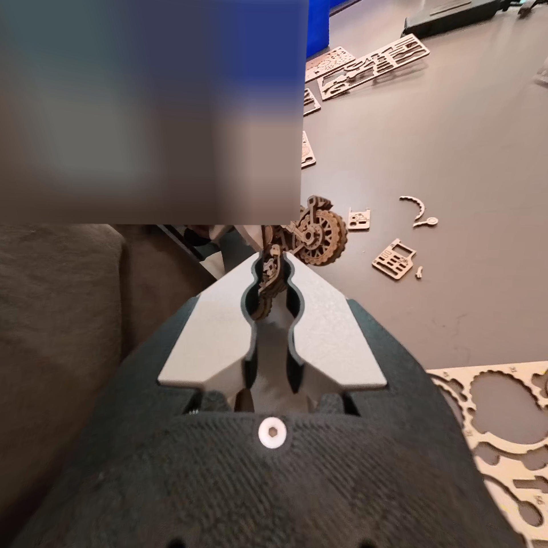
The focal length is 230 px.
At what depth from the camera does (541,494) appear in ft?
0.397

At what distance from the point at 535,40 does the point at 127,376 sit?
0.586 meters

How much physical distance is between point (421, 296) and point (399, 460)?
17.8cm

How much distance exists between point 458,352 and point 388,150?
249 millimetres

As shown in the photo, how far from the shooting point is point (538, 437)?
133 mm

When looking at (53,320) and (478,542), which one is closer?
(478,542)

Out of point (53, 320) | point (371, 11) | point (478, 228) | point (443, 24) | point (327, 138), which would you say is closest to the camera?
point (53, 320)

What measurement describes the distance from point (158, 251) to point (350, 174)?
0.864ft

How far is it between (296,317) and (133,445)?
7.3cm

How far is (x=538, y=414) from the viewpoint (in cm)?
13.8

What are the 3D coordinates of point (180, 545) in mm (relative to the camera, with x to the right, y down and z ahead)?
(-16, 47, 40)

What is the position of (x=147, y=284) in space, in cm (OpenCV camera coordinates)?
(-13.9, 1.1, 25.3)

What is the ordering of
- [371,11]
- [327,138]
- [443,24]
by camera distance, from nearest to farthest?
[327,138] < [443,24] < [371,11]

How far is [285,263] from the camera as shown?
12.5cm

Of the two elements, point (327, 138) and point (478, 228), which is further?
point (327, 138)

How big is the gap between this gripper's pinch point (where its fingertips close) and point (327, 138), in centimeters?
28.5

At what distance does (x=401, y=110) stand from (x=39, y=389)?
0.471 m

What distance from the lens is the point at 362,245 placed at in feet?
0.771

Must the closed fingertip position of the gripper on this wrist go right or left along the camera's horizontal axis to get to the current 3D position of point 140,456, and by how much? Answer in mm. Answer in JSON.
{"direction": "left", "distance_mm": 27}

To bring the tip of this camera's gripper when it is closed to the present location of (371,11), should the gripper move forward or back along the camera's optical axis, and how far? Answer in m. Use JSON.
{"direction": "forward", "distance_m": 0.401}

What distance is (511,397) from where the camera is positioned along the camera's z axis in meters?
0.145

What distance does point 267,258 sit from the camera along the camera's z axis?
16.8 cm

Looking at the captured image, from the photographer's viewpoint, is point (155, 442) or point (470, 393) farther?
point (470, 393)

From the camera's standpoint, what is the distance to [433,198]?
0.237 m

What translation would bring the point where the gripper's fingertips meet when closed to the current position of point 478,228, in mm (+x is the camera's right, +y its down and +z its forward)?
(185, -26, 55)

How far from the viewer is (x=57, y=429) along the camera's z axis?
0.389 feet

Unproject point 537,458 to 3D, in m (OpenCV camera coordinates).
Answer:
(0.148, 0.104, 0.129)
